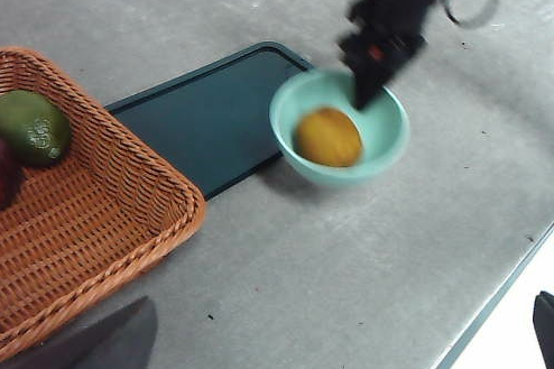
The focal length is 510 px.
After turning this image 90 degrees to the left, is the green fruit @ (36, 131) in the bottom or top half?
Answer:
bottom
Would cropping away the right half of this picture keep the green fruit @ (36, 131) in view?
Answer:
yes
